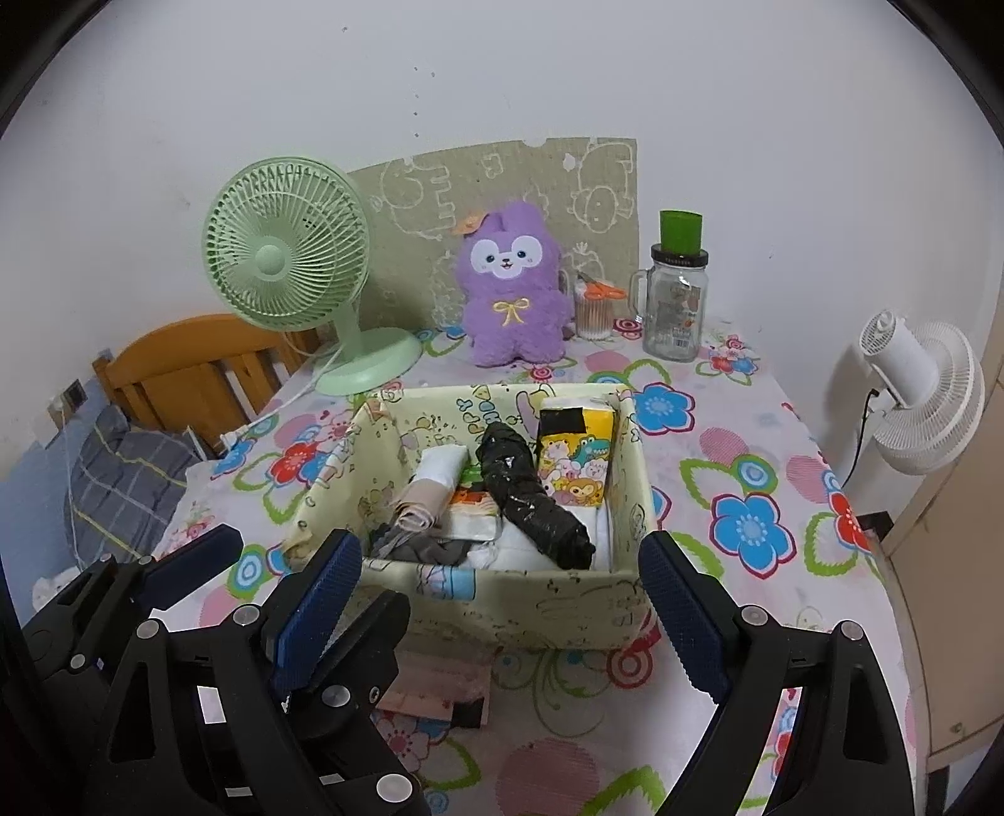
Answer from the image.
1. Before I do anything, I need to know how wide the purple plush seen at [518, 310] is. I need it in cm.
Around 12.2 cm, I'd say.
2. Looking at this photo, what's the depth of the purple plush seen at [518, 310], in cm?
Its depth is about 45.1 cm.
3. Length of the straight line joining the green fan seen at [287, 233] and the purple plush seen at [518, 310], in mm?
Just about 281 mm.
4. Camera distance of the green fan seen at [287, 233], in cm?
31.6 cm, roughly.
